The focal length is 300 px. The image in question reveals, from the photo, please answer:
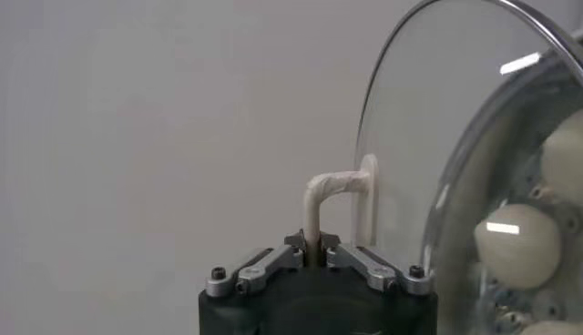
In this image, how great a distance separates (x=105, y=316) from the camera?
0.532 metres

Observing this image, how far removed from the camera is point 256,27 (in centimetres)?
52.0

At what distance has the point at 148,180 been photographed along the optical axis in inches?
20.57

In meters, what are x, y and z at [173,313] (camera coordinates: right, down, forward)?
(-0.212, 0.257, 0.528)

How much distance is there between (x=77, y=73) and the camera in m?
0.528

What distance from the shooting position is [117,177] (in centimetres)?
52.4

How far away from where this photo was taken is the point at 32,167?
20.88 inches

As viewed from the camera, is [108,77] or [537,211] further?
[108,77]

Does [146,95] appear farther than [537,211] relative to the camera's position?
Yes

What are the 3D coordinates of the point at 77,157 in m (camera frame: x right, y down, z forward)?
(-0.382, -0.019, 0.527)

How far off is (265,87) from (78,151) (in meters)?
0.351

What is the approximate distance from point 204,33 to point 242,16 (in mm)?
73

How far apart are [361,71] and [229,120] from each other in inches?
9.51

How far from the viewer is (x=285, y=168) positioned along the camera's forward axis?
1.678 ft

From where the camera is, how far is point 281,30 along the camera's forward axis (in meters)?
0.519

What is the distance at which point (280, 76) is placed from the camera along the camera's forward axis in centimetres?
51.5

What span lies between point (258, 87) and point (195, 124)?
12.6 cm

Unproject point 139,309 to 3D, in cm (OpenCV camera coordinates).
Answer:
(-27.3, 25.0, 53.0)

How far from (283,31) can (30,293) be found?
0.648 m

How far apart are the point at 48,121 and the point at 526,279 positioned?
28.17 inches
